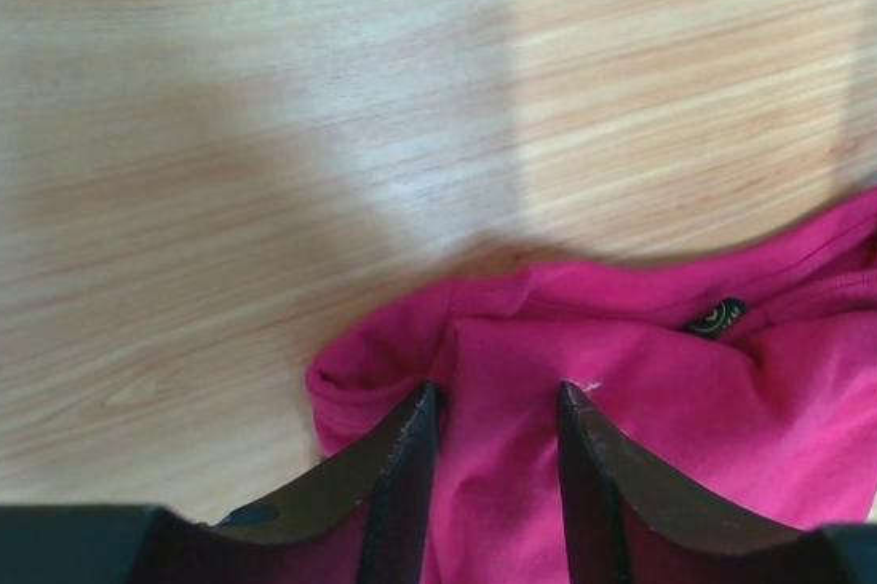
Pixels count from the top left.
> What depth does the camera see the red cloth at <507, 455> at?
Options: 31 cm | 15 cm | 7 cm
15 cm
